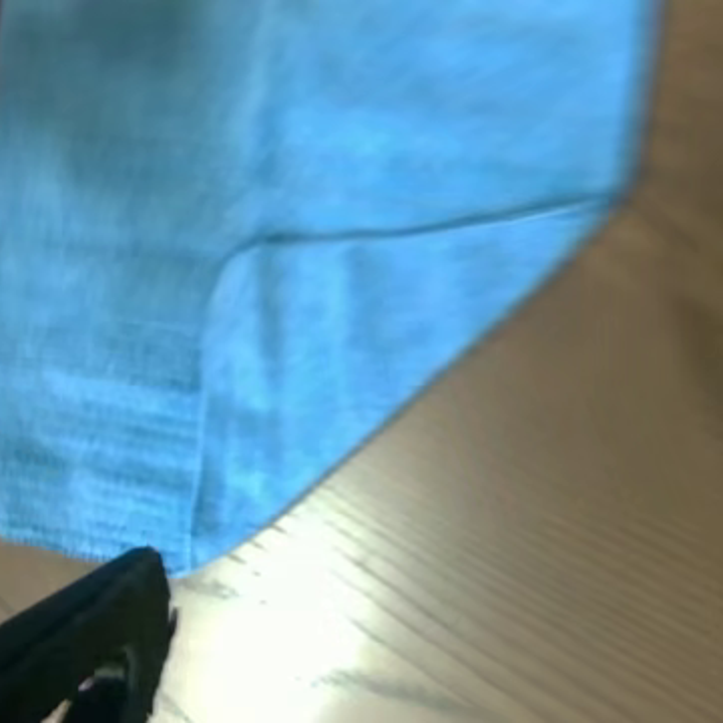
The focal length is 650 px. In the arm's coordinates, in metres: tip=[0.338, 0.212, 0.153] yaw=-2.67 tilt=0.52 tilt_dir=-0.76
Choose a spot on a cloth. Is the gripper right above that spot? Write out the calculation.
Cloth: at (298, 177)
Spot straight below the gripper: (521, 473)
Offset right in the picture ≈ -0.093 m
Offset up in the picture ≈ 0.121 m
Picture right, in the arm's axes = (cos(yaw), sin(yaw)) = (cos(-2.67), sin(-2.67)) = (-0.891, -0.454)
Picture up, in the arm's axes = (-sin(yaw), cos(yaw)) = (0.454, -0.891)
Move = offset right * picture right + offset up * picture up = -0.093 * (-0.891, -0.454) + 0.121 * (0.454, -0.891) = (0.138, -0.066) m
Goal = tip + move = (0.338, 0.212) + (0.138, -0.066) = (0.476, 0.146) m
Length of the move = sqrt(0.138^2 + (-0.066)^2) = 0.153 m
Lined up (within 0.02 m)? 0.153 >= 0.02, so no
